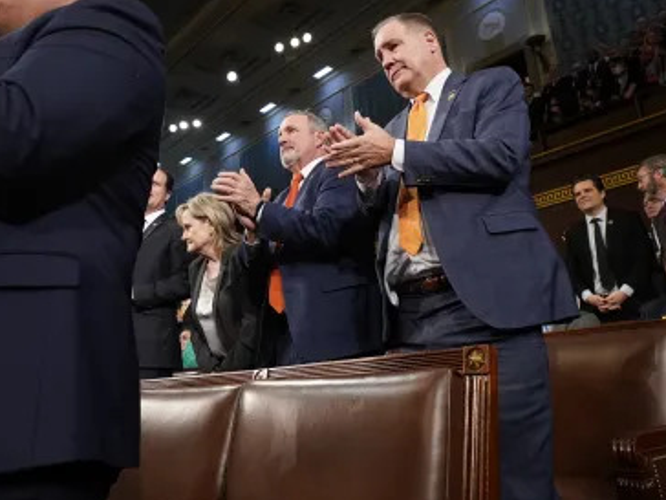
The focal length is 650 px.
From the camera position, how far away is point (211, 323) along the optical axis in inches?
121

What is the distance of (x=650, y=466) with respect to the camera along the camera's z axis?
5.56 ft

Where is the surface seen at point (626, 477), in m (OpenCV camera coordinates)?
(0.71, 0.55, 1.70)

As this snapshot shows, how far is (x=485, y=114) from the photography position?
174cm

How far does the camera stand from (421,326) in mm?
1682

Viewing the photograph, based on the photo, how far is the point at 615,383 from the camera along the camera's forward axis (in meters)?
2.15

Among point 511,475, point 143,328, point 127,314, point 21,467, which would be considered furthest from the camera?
point 143,328

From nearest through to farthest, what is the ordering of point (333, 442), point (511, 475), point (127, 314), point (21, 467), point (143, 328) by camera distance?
1. point (21, 467)
2. point (127, 314)
3. point (333, 442)
4. point (511, 475)
5. point (143, 328)

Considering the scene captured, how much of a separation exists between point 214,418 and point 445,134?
38.2 inches

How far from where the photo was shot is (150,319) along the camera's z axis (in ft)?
10.1

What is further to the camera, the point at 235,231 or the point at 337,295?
the point at 235,231

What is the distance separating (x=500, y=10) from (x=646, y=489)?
26.3ft

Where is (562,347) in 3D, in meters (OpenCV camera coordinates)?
(0.77, 0.32, 2.32)

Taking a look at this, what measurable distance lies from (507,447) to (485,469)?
0.56 metres

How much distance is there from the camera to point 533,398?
1.50 metres

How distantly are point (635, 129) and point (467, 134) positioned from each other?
5952 mm

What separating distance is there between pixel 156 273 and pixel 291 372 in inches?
79.5

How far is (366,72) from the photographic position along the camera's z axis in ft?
33.3

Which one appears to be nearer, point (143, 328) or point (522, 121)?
point (522, 121)

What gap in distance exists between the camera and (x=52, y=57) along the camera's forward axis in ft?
2.47

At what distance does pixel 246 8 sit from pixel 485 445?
8.80m

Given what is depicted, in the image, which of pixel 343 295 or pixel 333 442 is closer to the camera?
pixel 333 442

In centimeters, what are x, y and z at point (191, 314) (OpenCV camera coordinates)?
(-71, 31, 322)
